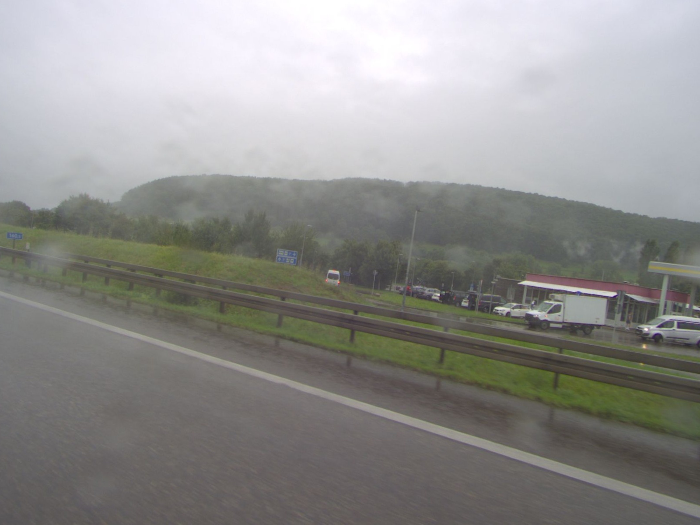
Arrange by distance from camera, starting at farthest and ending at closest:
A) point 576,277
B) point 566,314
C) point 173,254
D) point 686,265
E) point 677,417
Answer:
point 576,277, point 686,265, point 566,314, point 173,254, point 677,417

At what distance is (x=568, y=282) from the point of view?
51355 mm

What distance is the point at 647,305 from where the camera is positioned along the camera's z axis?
156 feet

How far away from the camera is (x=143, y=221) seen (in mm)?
58241

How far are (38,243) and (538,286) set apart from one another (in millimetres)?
51979

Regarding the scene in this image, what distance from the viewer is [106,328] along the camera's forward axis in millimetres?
7568

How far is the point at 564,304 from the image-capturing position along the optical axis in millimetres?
35375

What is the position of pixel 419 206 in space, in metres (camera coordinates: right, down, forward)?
(3.93, -3.03, 24.66)

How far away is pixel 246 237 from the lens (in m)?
59.9

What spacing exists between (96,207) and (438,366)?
243ft

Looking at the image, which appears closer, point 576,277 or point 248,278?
point 248,278

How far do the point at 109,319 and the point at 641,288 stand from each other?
52.6m

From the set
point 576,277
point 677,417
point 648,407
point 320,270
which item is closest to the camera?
point 677,417

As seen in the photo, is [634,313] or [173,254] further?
[634,313]

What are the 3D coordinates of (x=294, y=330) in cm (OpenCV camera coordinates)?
(-130, 154, 1003)

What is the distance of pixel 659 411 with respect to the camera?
7920 mm

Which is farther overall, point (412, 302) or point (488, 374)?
point (412, 302)

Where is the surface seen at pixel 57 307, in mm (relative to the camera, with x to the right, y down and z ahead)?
(-6165, 913, 8867)

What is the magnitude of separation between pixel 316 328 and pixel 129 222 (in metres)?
70.3

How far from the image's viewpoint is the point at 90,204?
6822 centimetres

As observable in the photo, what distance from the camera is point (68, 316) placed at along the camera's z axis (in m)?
8.21

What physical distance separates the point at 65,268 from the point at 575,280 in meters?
50.6

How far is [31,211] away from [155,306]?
10748 millimetres
